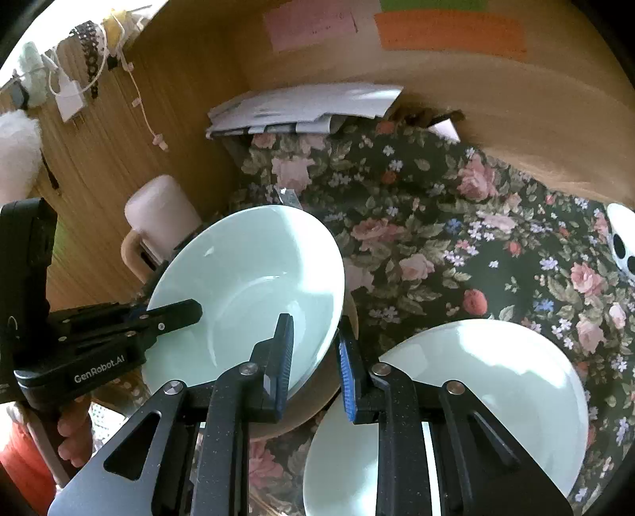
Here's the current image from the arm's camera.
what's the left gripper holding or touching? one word Bowl
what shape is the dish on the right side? It's round.
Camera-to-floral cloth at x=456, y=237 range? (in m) 0.234 meters
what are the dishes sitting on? They're on a dark floral cloth over a wooden surface.
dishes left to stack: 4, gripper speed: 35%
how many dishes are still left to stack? 4 dishes
